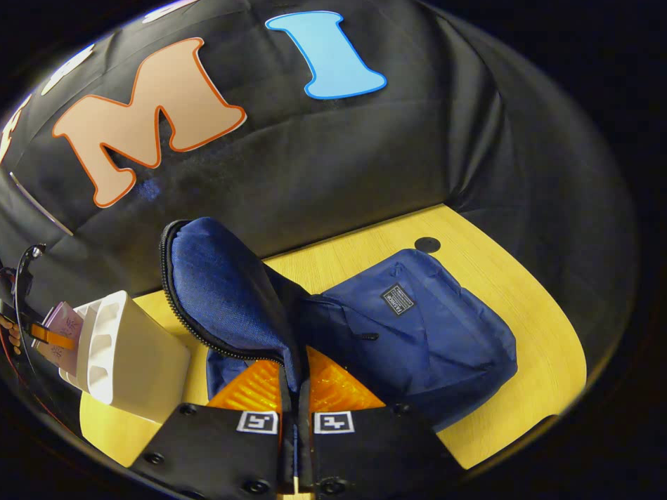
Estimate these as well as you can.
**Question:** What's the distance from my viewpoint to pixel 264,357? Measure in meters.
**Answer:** 0.102

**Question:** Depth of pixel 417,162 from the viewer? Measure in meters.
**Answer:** 0.406

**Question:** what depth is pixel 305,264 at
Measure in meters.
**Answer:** 0.467

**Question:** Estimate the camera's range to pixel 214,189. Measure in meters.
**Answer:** 0.357

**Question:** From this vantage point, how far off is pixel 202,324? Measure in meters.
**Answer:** 0.091

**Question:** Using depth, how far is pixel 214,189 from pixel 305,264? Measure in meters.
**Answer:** 0.251

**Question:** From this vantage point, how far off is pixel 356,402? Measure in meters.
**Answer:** 0.076

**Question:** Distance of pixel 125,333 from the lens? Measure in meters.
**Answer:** 0.191

